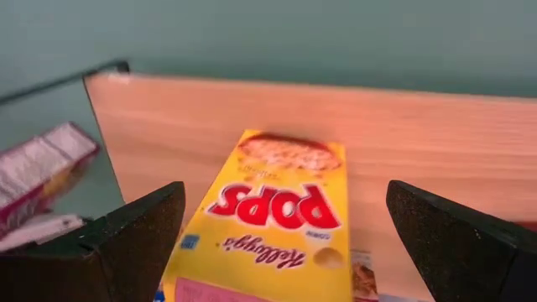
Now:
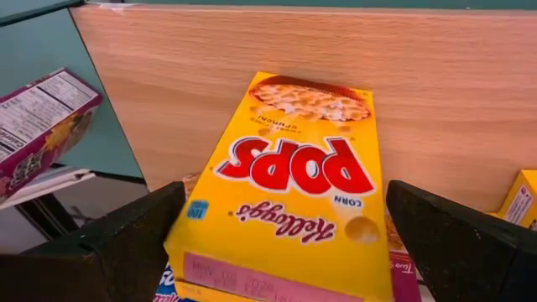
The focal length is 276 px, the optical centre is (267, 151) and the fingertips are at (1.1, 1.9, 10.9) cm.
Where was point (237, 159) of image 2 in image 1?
[225, 201]
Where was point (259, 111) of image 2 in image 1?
[246, 161]
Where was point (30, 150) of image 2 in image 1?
[27, 196]
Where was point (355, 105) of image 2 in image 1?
[327, 157]
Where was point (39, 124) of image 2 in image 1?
[40, 172]
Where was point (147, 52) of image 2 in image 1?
[148, 115]
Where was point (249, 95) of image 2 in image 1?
[238, 148]
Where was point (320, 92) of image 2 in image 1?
[299, 146]
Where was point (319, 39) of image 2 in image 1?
[297, 105]
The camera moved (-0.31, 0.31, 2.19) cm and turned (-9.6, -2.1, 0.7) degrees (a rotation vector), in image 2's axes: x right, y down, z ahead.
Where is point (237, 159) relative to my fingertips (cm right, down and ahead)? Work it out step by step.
Same point in image 1: (225, 201)
Lens distortion: small
Corrected for the turn = (225, 201) rotated by (9.6, 2.1, -0.7) degrees = (236, 155)
Disparity in y = 155 − 159 = -4 px, too small to triangulate
Estimated depth ≈ 11.3 cm
Right of the camera = (x − centre x) × depth / focal length = (237 − 267) × 11.3 / 276 = -1.2 cm
Down from the camera = (y − centre y) × depth / focal length = (159 − 151) × 11.3 / 276 = 0.3 cm
Offset = (right, down, depth) − fingertips = (-1.2, 0.3, 11.3) − (1.1, 1.9, 10.9) = (-2.3, -1.6, 0.4) cm
Between the fingers? maybe
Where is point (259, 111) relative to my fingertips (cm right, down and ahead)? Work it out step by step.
Same point in image 1: (246, 161)
Lens distortion: small
Corrected for the turn = (246, 161) rotated by (9.6, 2.1, -0.7) degrees = (256, 115)
Disparity in y = 115 − 111 = 4 px, too small to triangulate
Estimated depth ≈ 14.3 cm
Right of the camera = (x − centre x) × depth / focal length = (259 − 267) × 14.3 / 276 = -0.4 cm
Down from the camera = (y − centre y) × depth / focal length = (111 − 151) × 14.3 / 276 = -2.1 cm
Offset = (right, down, depth) − fingertips = (-0.4, -2.1, 14.3) − (1.1, 1.9, 10.9) = (-1.5, -4.0, 3.4) cm
Between the fingers? no
